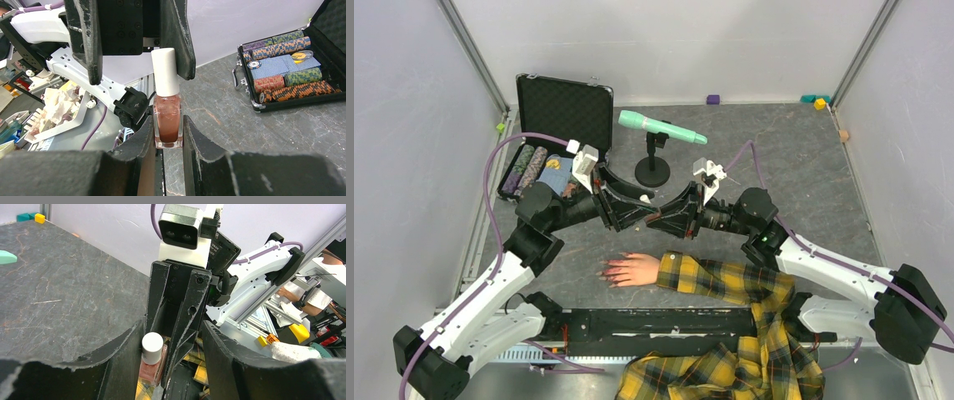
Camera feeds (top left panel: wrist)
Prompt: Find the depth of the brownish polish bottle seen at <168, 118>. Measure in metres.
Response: Its depth is about 0.116 m.

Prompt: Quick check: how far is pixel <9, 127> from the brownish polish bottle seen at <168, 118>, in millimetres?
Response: I'd say 3117 mm.

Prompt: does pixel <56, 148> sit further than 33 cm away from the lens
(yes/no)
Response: yes

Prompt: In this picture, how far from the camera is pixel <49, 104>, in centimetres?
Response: Somewhere near 77.6 cm.

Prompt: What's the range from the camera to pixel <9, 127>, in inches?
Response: It's about 91.6 in away.

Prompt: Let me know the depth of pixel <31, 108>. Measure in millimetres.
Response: I'd say 2928 mm.

